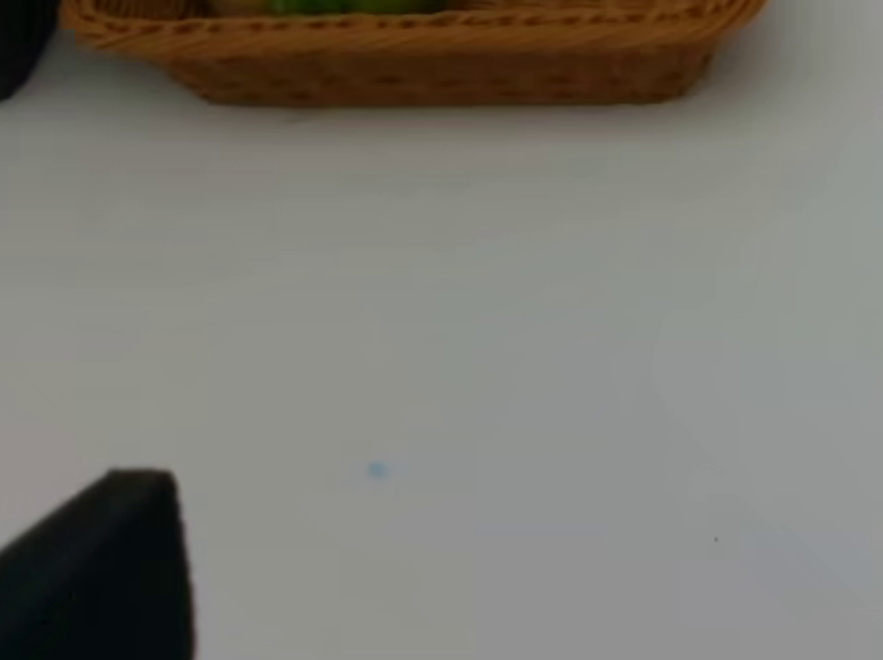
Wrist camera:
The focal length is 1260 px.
fingertip-to-tan basket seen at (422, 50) distance	39.5 cm
